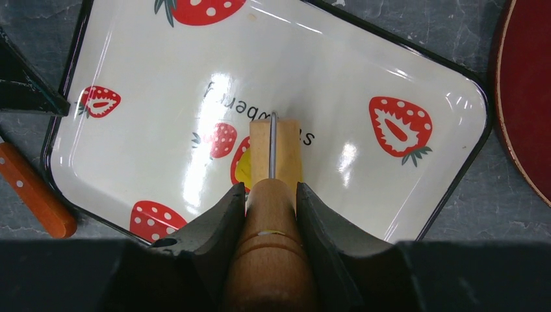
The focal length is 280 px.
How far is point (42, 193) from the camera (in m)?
0.281
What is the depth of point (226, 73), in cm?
25.1
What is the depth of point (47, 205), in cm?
27.9
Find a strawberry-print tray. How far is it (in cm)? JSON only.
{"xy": [186, 66], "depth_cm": 25.3}
